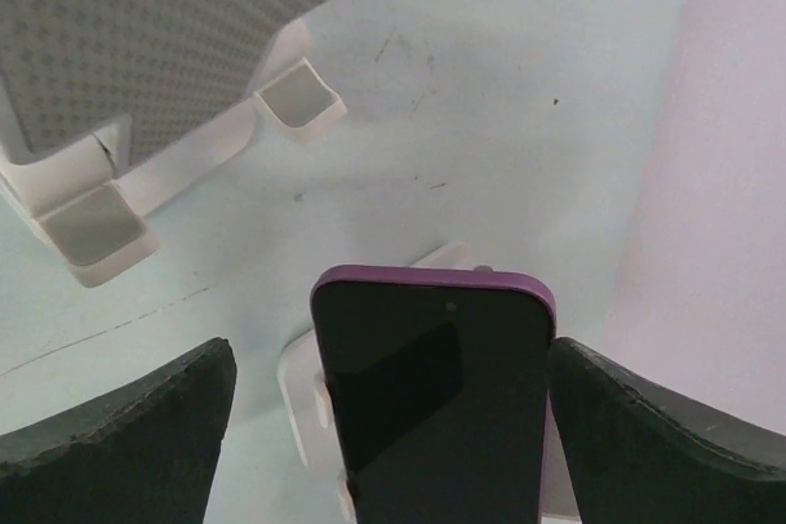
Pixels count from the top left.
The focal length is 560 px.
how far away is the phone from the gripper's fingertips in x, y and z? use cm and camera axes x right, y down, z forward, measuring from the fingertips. [1.4, -0.2, 1.0]
